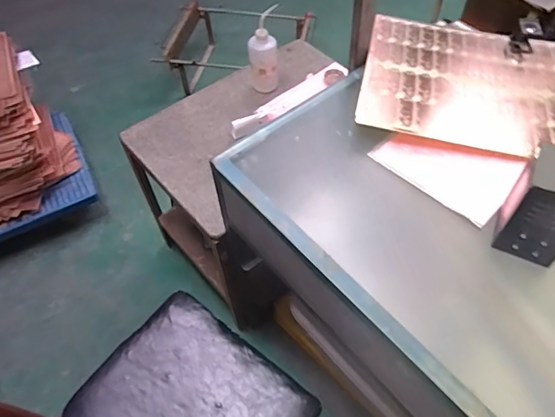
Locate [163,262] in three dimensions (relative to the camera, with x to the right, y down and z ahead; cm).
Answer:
(-36.0, 17.2, 149.3)

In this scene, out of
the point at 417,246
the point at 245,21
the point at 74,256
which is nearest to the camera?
the point at 417,246

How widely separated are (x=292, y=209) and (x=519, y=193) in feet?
1.246

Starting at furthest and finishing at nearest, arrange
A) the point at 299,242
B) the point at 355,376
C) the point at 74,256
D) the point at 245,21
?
the point at 245,21
the point at 74,256
the point at 355,376
the point at 299,242

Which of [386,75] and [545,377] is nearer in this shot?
[545,377]

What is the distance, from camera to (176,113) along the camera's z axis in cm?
118.0

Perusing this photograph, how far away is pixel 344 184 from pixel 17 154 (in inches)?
38.73

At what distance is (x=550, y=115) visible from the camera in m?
0.804

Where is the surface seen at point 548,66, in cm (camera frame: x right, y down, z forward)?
(54.0, -28.4, 89.1)

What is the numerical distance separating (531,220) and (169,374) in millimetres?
696

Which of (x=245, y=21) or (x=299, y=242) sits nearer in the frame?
(x=299, y=242)

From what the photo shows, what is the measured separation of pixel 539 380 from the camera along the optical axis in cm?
70.7

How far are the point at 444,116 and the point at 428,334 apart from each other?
1.266 ft

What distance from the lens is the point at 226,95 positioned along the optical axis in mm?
1165

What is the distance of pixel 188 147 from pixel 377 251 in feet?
1.815

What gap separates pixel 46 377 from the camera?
1.373 metres

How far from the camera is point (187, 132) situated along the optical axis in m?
1.163

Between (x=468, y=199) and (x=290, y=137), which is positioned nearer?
(x=468, y=199)

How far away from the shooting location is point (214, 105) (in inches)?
45.72

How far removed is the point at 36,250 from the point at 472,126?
137.8cm

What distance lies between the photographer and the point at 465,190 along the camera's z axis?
721 mm

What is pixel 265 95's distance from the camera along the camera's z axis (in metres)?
1.224

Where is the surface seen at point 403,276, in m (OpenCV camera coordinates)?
(0.227, 0.123, 0.825)
